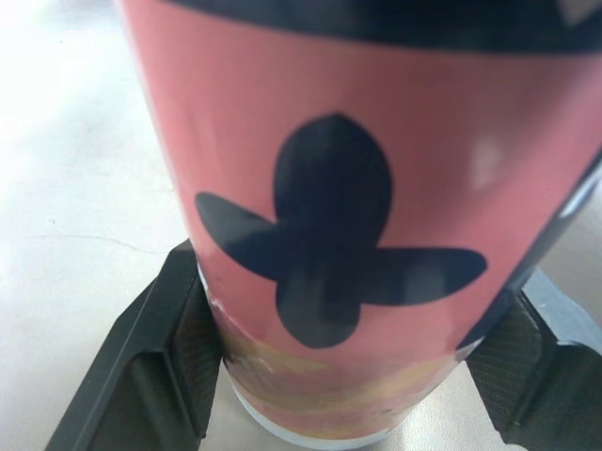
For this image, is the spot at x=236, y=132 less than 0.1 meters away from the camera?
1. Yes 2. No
1. Yes
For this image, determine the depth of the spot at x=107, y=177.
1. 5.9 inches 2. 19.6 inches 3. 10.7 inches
1. 5.9 inches
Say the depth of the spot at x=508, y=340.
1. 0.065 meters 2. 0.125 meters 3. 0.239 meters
1. 0.065 meters
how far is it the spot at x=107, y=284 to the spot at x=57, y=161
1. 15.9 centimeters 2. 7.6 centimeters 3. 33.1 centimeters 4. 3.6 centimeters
2. 7.6 centimeters
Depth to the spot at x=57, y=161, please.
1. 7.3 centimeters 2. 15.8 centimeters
2. 15.8 centimeters
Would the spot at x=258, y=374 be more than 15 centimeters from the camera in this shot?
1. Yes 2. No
2. No
